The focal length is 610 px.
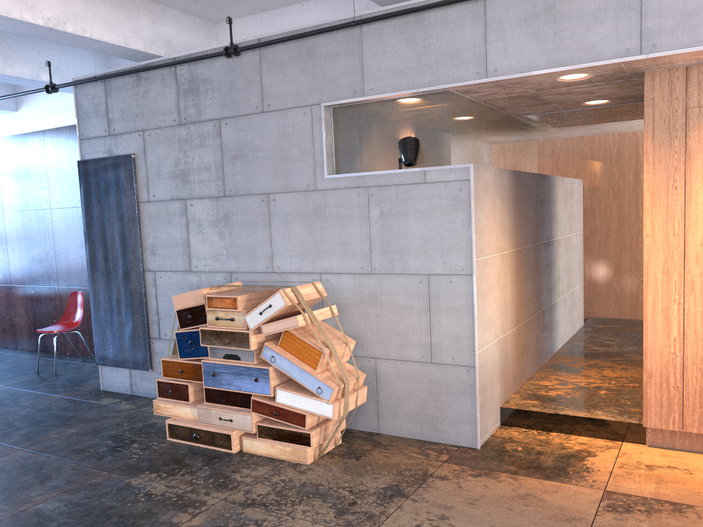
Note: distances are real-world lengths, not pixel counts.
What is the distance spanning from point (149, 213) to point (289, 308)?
2.41 m

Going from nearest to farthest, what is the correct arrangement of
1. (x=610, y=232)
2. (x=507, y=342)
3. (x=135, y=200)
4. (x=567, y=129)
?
(x=507, y=342) → (x=135, y=200) → (x=567, y=129) → (x=610, y=232)

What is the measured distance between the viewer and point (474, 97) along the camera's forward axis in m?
4.90

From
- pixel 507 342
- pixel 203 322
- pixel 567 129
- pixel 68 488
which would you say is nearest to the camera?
pixel 68 488

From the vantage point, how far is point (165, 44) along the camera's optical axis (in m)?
6.09

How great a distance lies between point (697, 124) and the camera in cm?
411

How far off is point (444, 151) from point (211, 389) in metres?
2.66

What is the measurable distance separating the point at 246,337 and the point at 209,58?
255cm

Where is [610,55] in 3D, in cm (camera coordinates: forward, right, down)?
(388, 149, -142)

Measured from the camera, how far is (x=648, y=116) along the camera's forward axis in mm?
4252

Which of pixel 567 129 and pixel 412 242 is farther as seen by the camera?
pixel 567 129

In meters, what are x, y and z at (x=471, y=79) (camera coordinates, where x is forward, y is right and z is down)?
(4.33, 0.67, -1.40)

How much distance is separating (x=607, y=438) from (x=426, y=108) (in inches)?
114

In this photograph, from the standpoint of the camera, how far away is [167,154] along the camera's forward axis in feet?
19.2

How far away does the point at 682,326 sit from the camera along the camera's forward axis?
169 inches

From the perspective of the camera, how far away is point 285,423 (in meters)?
4.65

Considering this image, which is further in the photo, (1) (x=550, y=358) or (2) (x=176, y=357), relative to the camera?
(1) (x=550, y=358)

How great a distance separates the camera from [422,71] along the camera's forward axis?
4.50 metres

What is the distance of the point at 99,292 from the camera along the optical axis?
651 cm

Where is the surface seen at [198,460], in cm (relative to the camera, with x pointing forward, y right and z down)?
(465, -137, 140)

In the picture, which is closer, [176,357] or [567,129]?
[176,357]

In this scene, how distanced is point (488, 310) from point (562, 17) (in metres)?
2.15

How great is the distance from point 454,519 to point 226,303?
2.29 meters
